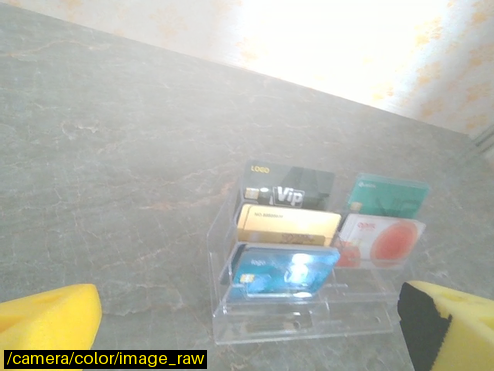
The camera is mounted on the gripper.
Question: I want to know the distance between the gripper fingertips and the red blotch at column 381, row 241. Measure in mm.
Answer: 232 millimeters

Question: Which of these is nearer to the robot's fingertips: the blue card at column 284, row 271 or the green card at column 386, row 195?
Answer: the blue card

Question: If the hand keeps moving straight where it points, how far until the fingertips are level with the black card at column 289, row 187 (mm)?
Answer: 159 millimeters

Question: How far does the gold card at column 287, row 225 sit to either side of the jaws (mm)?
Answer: 33 millimeters right

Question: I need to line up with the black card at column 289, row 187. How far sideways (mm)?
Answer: 34 millimeters right

